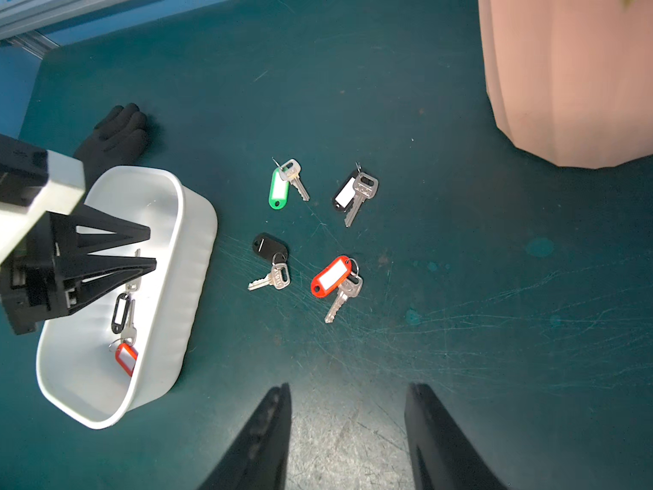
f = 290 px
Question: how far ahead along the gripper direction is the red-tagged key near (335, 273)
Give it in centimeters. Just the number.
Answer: 18.3

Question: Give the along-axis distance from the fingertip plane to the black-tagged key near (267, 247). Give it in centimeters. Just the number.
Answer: 22.4

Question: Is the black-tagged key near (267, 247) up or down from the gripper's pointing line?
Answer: down

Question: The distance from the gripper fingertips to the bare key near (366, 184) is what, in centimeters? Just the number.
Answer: 23.1

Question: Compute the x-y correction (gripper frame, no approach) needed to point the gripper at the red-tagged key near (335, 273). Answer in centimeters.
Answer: 1.3 to the left; 6.2 down

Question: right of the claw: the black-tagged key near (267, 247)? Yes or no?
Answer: no

